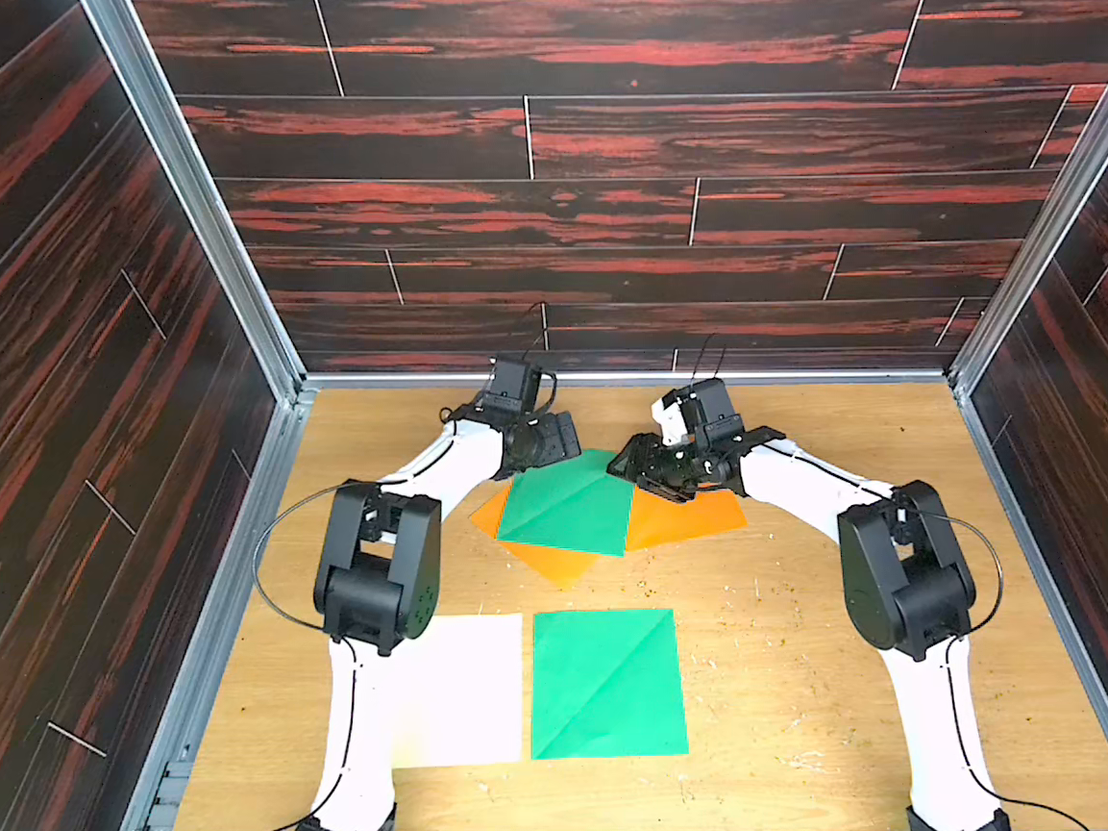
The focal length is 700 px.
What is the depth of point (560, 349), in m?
1.216
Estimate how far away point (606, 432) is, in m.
1.168
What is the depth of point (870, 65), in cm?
84.5
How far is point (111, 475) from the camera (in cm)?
81.9
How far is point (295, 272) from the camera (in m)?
1.088
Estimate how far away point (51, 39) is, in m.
0.727
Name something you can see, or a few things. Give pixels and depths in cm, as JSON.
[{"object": "aluminium left base rail", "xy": [154, 813], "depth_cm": 82.2}]
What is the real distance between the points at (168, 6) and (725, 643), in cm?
101.2
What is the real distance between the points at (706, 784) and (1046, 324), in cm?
82.0
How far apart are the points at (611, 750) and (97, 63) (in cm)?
100.1
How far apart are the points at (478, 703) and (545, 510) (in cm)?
29.6
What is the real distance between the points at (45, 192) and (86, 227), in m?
0.053
